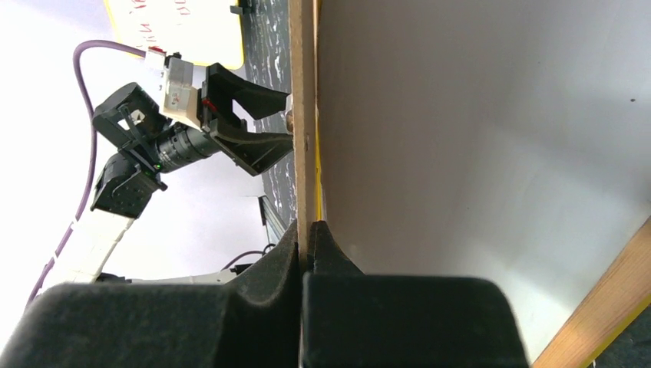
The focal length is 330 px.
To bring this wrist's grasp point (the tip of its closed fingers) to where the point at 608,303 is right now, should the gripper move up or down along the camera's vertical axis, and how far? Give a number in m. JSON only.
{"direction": "down", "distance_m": 0.035}

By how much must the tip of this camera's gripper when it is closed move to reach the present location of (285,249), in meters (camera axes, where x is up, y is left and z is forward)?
(-0.002, 0.005, -0.046)

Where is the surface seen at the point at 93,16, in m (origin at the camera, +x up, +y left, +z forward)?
(0.345, 0.470, 0.664)

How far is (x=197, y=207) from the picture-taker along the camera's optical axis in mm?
911

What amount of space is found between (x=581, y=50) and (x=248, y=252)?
96.8 cm

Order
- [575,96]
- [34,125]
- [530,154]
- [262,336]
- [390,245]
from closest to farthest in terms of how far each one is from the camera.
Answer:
[262,336]
[575,96]
[530,154]
[390,245]
[34,125]

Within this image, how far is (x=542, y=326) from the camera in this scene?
7.73 inches

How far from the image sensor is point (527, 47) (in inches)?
6.61

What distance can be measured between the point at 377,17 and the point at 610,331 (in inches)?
9.93

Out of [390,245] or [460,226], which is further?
[390,245]

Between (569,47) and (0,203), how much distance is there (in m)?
1.012

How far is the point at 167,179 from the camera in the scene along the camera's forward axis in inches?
33.37

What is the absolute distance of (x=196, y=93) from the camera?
0.391 metres

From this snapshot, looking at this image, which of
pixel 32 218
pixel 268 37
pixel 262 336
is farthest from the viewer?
pixel 32 218

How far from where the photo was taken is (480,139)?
0.210 metres

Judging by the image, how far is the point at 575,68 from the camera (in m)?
0.150

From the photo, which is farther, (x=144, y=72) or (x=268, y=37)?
(x=144, y=72)

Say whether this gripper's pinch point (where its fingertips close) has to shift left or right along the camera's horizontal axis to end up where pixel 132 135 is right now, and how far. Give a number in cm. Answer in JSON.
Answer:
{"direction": "left", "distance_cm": 23.5}

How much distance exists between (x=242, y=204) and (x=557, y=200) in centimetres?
87.0

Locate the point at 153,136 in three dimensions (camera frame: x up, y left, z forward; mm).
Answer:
(65, 220, 423)

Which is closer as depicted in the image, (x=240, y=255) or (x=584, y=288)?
(x=584, y=288)

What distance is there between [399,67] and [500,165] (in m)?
0.107

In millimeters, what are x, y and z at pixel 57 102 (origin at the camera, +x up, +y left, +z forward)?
(180, 568, 696)

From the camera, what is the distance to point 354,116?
33.2 centimetres

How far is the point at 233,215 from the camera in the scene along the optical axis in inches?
38.03

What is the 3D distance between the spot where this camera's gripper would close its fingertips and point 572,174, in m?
0.133

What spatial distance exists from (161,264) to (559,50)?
1004 millimetres
